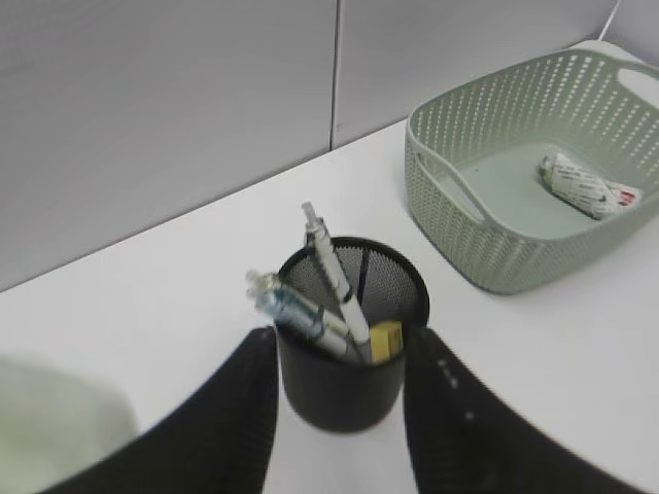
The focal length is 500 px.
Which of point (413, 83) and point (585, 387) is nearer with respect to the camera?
point (585, 387)

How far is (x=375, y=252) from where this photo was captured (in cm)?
28.6

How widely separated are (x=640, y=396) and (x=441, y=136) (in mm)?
238

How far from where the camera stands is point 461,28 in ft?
1.510

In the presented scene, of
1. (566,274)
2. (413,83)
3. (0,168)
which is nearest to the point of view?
(0,168)

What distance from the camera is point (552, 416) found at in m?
0.324

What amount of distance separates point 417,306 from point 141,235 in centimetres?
23.7

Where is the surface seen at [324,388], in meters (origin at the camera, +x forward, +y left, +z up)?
(0.258, 0.002, -0.081)

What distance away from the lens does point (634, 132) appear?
17.32 inches

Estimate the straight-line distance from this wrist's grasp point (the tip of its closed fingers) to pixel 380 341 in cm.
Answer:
15.6

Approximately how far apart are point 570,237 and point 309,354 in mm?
184

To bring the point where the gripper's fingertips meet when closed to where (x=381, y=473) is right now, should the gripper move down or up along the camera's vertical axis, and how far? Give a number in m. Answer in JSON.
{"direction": "down", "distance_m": 0.109}

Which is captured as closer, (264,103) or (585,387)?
(585,387)

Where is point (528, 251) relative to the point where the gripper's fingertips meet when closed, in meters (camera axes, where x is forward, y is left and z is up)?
(0.202, -0.123, 0.021)

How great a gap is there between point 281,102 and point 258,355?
0.311 metres

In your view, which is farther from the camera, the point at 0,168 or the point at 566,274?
the point at 566,274

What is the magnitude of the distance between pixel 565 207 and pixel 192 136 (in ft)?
1.039

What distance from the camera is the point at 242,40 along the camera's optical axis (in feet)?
1.098

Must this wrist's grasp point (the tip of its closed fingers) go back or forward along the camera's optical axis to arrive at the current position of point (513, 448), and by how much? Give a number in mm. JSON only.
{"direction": "back", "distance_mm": 48}

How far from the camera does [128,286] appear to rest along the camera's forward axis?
371 mm

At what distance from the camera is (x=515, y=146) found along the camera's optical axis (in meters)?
0.483

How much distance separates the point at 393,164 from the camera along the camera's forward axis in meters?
0.457

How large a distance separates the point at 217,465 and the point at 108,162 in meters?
0.308

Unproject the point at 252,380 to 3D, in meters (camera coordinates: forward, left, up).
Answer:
(0.091, 0.014, -0.027)

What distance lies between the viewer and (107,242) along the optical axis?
1.261 ft

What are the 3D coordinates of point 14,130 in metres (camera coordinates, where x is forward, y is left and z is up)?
(0.287, 0.176, 0.055)

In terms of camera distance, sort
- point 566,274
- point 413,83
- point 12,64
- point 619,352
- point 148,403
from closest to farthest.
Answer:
1. point 12,64
2. point 148,403
3. point 619,352
4. point 566,274
5. point 413,83
